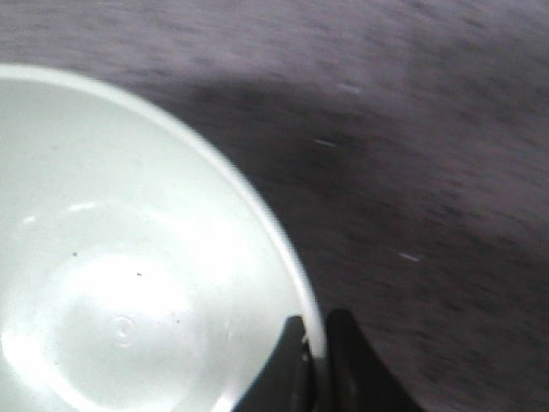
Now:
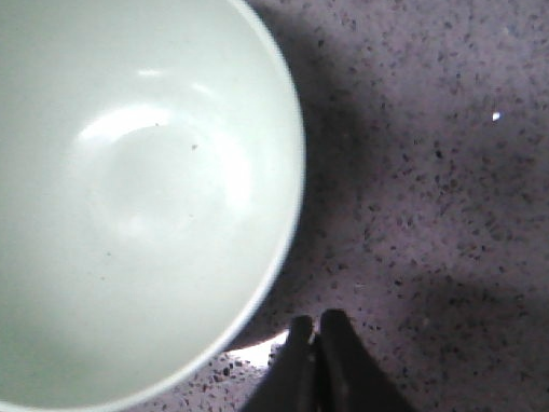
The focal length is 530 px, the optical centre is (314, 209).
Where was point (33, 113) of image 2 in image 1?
out of view
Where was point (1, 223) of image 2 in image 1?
out of view
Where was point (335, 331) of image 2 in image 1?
on the gripper
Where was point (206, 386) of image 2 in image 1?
out of view
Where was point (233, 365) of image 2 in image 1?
out of view
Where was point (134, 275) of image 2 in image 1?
out of view
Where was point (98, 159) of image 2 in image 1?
out of view
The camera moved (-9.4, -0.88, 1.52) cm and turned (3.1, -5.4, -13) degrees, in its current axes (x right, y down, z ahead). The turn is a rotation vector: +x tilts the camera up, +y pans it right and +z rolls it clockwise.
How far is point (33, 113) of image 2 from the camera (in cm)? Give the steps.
Same point in image 1: out of view, so can't triangulate
Depth by eye ≈ 19.0 cm
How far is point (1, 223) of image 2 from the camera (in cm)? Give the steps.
Same point in image 1: out of view, so can't triangulate
Depth by eye ≈ 18.6 cm
